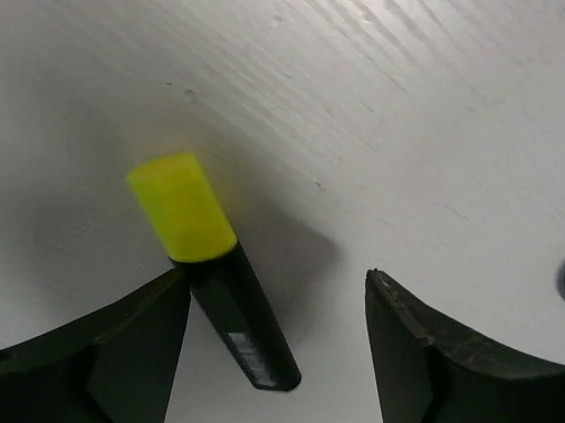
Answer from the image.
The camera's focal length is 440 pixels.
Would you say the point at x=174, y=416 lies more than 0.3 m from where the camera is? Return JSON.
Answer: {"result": false}
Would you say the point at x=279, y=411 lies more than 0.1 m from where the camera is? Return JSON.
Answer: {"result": true}
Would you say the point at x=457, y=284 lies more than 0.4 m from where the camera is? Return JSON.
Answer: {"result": false}
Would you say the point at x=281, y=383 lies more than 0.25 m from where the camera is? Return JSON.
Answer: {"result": false}
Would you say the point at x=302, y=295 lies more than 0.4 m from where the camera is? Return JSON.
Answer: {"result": false}
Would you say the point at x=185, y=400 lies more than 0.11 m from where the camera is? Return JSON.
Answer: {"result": true}
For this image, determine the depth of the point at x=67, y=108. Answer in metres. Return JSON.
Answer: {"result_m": 0.136}
